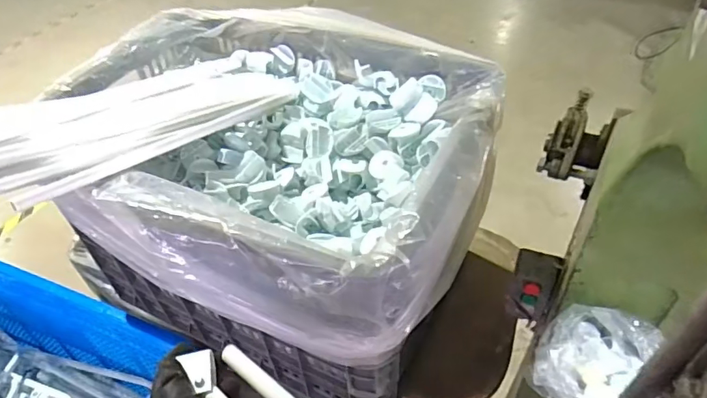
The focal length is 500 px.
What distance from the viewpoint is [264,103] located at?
0.783 meters

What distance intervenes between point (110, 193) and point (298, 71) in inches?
16.08

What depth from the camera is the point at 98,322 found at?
1.023 m

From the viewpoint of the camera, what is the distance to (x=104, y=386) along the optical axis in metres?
1.206

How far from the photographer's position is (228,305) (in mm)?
624

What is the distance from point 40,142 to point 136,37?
31.6 centimetres

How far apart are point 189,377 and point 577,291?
41.9cm

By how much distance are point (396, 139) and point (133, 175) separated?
0.358 metres

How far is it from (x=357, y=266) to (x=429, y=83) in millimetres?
390

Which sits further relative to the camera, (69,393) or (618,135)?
(69,393)

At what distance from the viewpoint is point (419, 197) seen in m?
0.543

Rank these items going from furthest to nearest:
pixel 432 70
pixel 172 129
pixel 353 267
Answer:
1. pixel 432 70
2. pixel 172 129
3. pixel 353 267

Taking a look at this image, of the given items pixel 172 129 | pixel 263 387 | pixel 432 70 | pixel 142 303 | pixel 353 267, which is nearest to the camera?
pixel 263 387

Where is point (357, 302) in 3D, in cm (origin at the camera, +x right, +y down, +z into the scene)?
(0.3, 10.3, 49.6)

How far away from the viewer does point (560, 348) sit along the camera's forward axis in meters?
0.544

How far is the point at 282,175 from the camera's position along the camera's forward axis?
2.392 ft

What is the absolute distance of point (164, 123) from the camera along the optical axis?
27.82 inches

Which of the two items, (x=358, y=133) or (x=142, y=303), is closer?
(x=358, y=133)

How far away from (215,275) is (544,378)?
15.05 inches

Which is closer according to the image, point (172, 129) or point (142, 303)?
point (172, 129)

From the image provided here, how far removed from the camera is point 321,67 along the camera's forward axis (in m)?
0.849

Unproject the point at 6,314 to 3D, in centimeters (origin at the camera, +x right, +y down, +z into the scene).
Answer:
(-99.3, 32.8, 133.9)

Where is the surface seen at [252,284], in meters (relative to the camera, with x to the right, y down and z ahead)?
(-0.115, 0.096, 0.552)
